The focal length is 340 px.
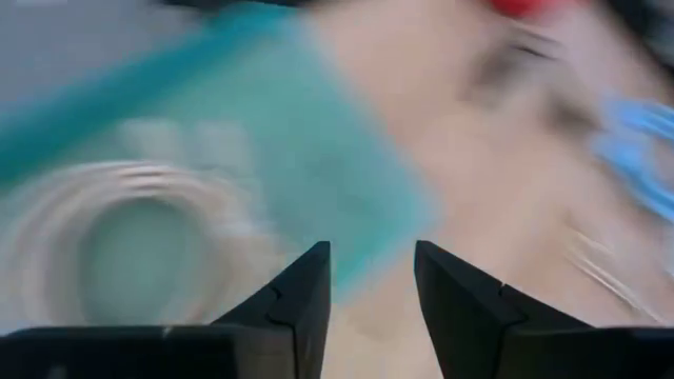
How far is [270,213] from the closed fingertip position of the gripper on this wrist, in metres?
0.166

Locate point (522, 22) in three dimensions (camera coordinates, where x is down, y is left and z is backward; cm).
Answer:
(-20.8, -22.4, -41.2)

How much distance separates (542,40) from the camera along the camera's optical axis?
413 mm

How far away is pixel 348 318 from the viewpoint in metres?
0.261

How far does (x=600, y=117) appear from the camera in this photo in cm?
40.7

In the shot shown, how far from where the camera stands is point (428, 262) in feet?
0.299

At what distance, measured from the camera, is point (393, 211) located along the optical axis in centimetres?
29.6

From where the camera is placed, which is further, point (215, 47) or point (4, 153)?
point (215, 47)

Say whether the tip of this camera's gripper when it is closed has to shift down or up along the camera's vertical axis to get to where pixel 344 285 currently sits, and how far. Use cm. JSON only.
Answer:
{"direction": "down", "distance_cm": 5.4}

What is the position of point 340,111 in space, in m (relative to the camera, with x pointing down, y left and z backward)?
(-0.073, -0.001, -0.306)

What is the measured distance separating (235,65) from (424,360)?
287 mm

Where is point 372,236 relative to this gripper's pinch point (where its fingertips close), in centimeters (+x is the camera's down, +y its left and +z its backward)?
(1.7, -1.7, -17.4)

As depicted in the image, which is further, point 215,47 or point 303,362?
point 215,47

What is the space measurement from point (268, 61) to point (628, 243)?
41.9 centimetres

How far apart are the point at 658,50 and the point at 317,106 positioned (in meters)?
0.500

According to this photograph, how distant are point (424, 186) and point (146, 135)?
231mm

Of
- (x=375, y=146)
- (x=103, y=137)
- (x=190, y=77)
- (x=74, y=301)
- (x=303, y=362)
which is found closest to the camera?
(x=303, y=362)

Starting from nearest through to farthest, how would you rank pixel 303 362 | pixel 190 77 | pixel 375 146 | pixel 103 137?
pixel 303 362
pixel 103 137
pixel 190 77
pixel 375 146

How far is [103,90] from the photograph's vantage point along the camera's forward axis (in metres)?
0.248

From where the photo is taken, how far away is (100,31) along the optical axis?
0.260m

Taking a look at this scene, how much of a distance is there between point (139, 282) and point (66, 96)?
0.143m

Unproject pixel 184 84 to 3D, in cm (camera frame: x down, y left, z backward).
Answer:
(-8.5, 12.2, -26.8)

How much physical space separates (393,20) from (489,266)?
0.263 m

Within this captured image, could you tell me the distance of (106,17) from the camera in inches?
10.39

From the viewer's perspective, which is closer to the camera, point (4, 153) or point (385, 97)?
point (4, 153)

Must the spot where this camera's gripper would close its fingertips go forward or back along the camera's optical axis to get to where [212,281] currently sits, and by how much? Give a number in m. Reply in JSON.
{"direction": "forward", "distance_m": 0.127}

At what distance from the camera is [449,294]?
8.0 cm
